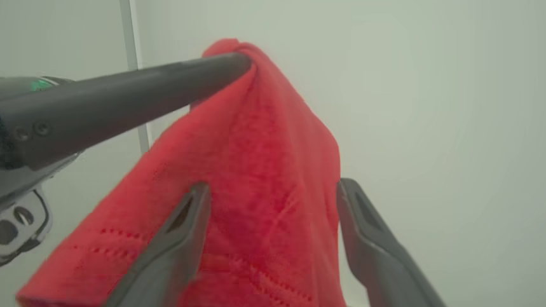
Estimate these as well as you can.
Now find how far the surface at (405,11) is from the surface at (390,146).
roughly 218 millimeters
Is the surface at (527,110) or is the surface at (353,28) the farther one from the camera?
the surface at (353,28)
Please tell me the depth of the surface at (265,30) as seen from the camera.
roughly 616 millimeters
